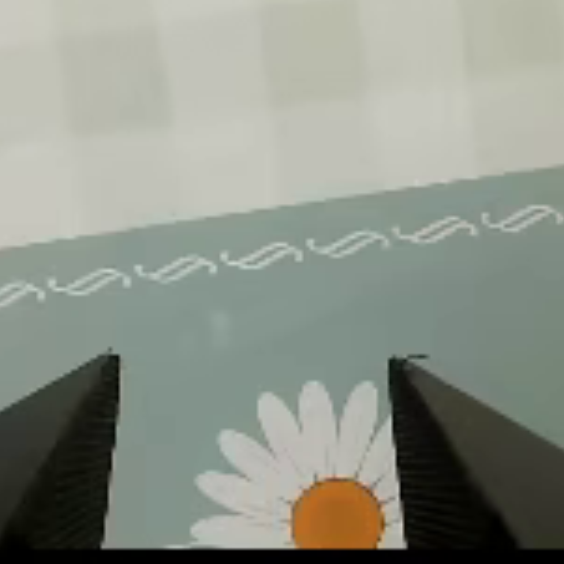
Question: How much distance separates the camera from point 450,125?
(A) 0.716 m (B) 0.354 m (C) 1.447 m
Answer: B

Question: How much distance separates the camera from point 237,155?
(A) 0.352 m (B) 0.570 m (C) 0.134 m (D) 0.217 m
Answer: A

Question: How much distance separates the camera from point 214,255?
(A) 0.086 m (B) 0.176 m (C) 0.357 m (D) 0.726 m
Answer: C

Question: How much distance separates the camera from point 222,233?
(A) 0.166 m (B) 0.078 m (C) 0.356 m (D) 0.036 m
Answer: C

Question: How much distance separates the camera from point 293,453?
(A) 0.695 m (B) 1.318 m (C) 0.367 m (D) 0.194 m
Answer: C

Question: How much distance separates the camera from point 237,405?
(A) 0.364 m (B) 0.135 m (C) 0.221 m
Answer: A

